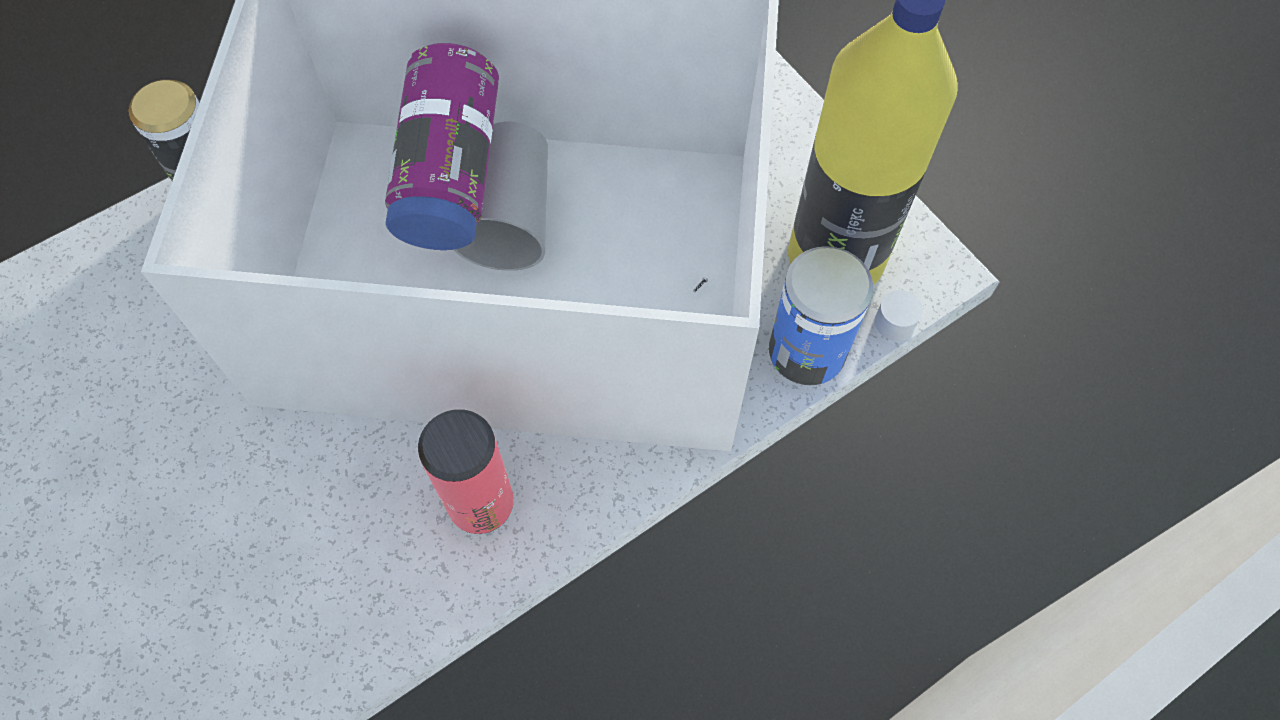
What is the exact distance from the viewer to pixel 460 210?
816mm

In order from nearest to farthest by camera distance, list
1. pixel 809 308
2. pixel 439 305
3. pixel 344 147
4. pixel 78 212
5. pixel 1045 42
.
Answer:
1. pixel 439 305
2. pixel 809 308
3. pixel 344 147
4. pixel 78 212
5. pixel 1045 42

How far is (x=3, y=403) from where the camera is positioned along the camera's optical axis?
889 millimetres

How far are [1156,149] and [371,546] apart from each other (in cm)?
162.9

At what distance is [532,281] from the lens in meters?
0.938

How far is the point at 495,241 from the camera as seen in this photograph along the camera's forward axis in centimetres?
94.7

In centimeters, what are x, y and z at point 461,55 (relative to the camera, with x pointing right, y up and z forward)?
(-14.1, 24.1, 84.5)

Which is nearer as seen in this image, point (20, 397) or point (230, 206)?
point (230, 206)

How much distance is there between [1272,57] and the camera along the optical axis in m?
1.985

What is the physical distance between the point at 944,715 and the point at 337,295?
0.538 m

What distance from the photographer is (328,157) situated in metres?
0.994

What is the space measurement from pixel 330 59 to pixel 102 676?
0.532 m

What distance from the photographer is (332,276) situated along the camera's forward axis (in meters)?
0.939

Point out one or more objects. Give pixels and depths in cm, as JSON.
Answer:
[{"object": "bottle", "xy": [876, 136], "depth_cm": 73.5}, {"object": "can", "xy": [819, 314], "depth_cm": 79.1}]

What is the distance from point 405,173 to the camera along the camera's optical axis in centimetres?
81.4

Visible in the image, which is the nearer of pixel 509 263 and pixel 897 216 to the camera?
pixel 897 216

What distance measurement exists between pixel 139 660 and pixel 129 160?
132.6 centimetres

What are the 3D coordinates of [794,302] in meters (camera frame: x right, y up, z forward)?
(0.115, 0.043, 0.798)
